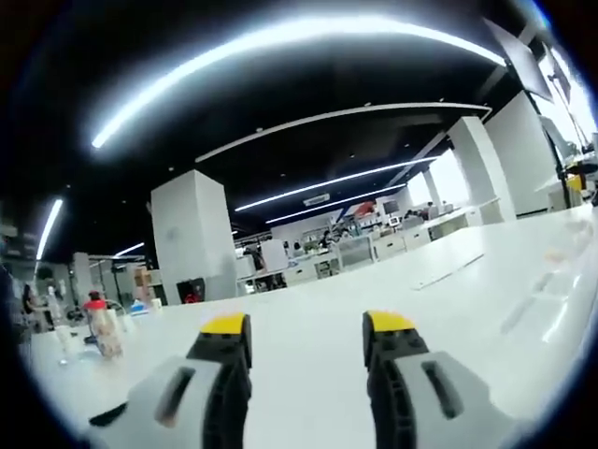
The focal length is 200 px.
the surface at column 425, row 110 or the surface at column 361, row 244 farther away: The surface at column 425, row 110
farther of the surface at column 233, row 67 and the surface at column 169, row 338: The surface at column 233, row 67
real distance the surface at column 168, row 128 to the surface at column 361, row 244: 2.81 meters
